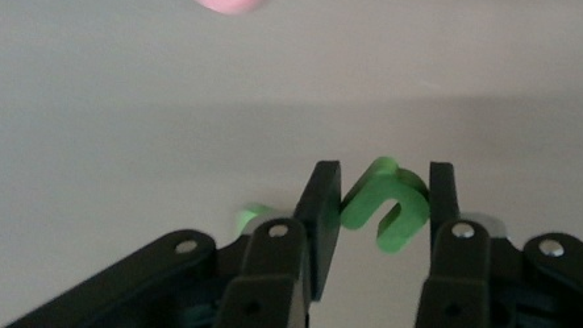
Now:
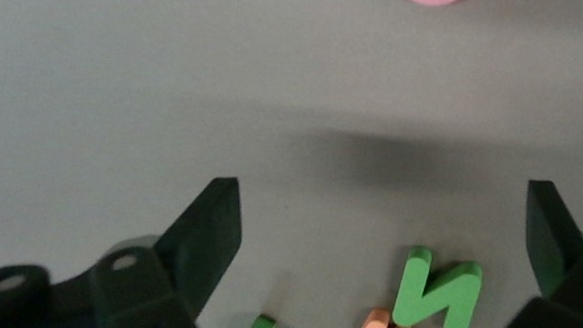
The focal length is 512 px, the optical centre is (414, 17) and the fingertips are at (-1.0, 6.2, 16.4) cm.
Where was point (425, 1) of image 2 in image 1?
[225, 10]
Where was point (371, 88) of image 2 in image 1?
[200, 82]
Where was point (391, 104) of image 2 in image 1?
[218, 93]
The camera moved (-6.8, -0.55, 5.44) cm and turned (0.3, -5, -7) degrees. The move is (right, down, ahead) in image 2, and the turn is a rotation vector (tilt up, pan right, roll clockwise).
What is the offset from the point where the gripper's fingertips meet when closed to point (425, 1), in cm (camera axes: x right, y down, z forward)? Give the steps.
Same point in image 1: (225, 10)
Lens distortion: small
Corrected for the turn = (225, 10) rotated by (-0.3, 5, 7) degrees = (276, -7)
Disparity in x = 276 − 425 = -149 px
Pixels from centre = 276 − 414 = -138 px
Depth = (focal length × move right − pixels from centre × move ahead) / disparity = (512 × (-6.8) − (-138) × 5.44) / (-149) = (-3481.6 − (-750.72)) / (-149) = -2730.88 / (-149) = 18.3 cm
Right of the camera = (x − centre x) × depth / focal length = (425 − 414) × 18.3 / 512 = 0.4 cm
Down from the camera = (y − centre y) × depth / focal length = (1 − 17) × 18.3 / 512 = -0.6 cm
From the fingertips = (right, down, depth) − fingertips = (0.4, -0.6, 18.3) − (-1.0, 6.2, 16.4) = (1.4, -6.8, 1.9) cm
Between the fingers? no
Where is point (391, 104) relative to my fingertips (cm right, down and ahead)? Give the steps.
Same point in image 1: (218, 93)
Lens distortion: small
Corrected for the turn = (218, 93) rotated by (-0.3, 5, 7) degrees = (260, 72)
Disparity in x = 260 − 391 = -131 px
Pixels from centre = 260 − 414 = -154 px
Depth = (focal length × move right − pixels from centre × move ahead) / disparity = (512 × (-6.8) − (-154) × 5.44) / (-131) = (-3481.6 − (-837.76)) / (-131) = -2643.84 / (-131) = 20.2 cm
Right of the camera = (x − centre x) × depth / focal length = (391 − 414) × 20.2 / 512 = -0.9 cm
Down from the camera = (y − centre y) × depth / focal length = (104 − 17) × 20.2 / 512 = 3.4 cm
From the fingertips = (right, down, depth) − fingertips = (-0.9, 3.4, 20.2) − (-1.0, 6.2, 16.4) = (0.1, -2.8, 3.8) cm
Between the fingers? no
